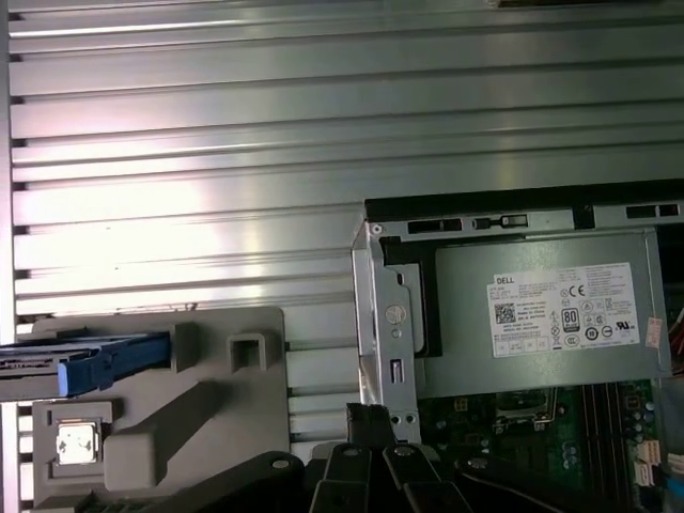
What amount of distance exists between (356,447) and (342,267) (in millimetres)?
264

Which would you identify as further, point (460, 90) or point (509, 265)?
point (460, 90)

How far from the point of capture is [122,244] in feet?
1.230

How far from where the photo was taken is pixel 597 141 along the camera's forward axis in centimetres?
38.7

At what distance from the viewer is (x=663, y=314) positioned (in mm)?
219

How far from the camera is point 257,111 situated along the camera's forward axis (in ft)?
1.259

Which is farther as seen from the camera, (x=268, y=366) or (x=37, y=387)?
(x=268, y=366)

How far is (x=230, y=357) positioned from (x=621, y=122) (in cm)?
40.6

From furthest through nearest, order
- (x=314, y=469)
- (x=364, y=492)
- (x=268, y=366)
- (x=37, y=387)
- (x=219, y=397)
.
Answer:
(x=219, y=397) > (x=268, y=366) > (x=37, y=387) > (x=314, y=469) > (x=364, y=492)

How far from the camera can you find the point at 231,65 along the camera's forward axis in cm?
38.6

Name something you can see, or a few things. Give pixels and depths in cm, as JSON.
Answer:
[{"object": "disk", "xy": [107, 361], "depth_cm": 24.0}, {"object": "grey holder", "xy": [214, 428], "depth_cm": 36.1}]

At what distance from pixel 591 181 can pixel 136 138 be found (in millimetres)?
418

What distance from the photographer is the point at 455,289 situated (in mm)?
217

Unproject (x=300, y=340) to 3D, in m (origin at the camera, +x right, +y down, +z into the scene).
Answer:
(-0.036, 0.069, 0.372)

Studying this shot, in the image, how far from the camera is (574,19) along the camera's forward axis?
1.290 ft

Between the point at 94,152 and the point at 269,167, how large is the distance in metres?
0.160

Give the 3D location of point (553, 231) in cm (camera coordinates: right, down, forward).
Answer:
(10.6, -1.6, 21.2)

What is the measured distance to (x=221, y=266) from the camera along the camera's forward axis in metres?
0.375
